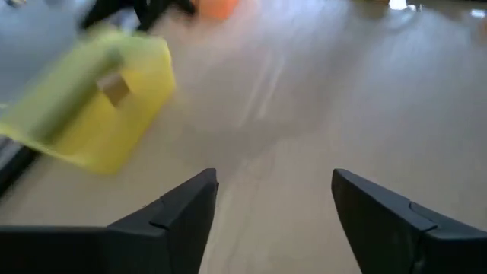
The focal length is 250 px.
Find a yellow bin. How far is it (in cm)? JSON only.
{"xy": [80, 119], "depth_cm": 34.2}
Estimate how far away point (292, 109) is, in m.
0.331
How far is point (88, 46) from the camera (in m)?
0.338
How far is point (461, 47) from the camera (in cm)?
37.3
